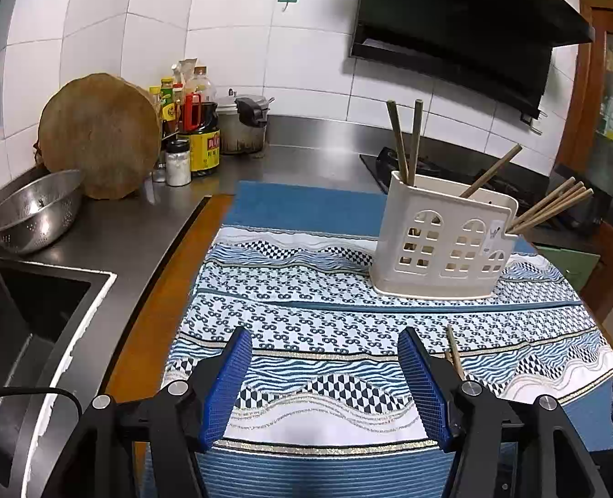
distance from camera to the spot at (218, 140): 69.0 cm
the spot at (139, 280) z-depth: 35.0 cm
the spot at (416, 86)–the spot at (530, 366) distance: 104.7 cm
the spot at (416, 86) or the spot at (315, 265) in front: the spot at (315, 265)
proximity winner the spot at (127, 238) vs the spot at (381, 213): the spot at (127, 238)
